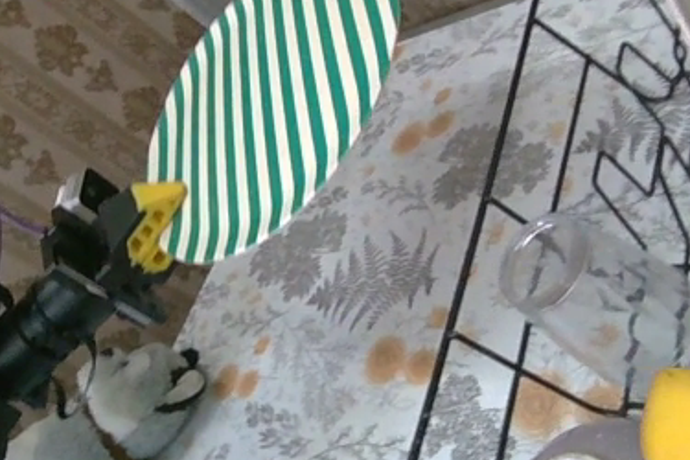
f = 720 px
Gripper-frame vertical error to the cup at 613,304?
15.4 centimeters down
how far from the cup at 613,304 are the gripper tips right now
31.1 centimeters
